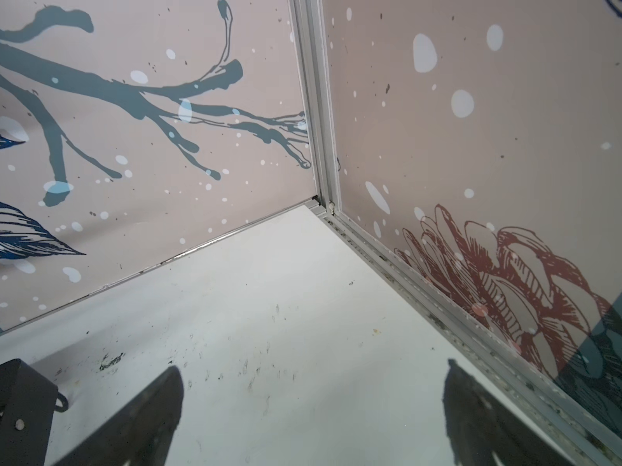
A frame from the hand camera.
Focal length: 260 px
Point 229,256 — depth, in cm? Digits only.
43.2
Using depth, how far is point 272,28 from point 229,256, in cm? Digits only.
33.7
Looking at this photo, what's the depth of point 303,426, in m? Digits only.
0.236
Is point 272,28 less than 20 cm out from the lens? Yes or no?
no
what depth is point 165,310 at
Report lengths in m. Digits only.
0.364
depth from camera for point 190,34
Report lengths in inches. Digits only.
14.2
